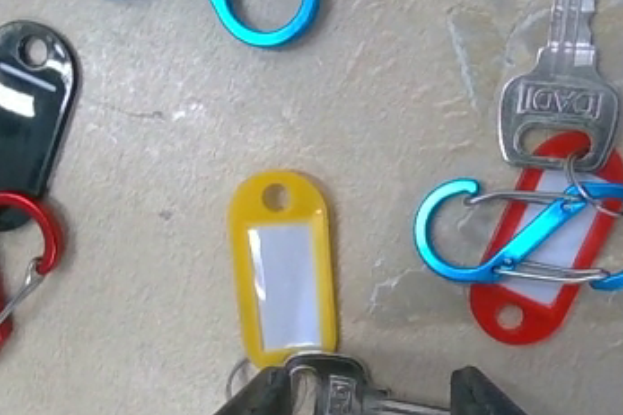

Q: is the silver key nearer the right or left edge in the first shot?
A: right
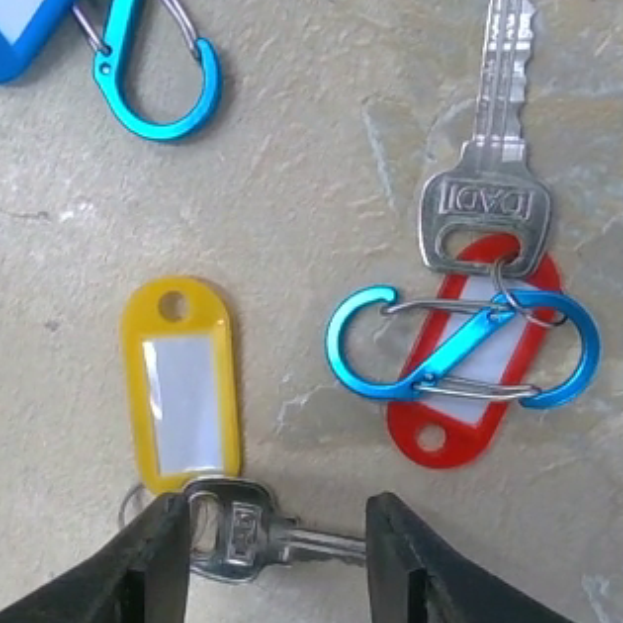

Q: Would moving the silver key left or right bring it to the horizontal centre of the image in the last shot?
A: left
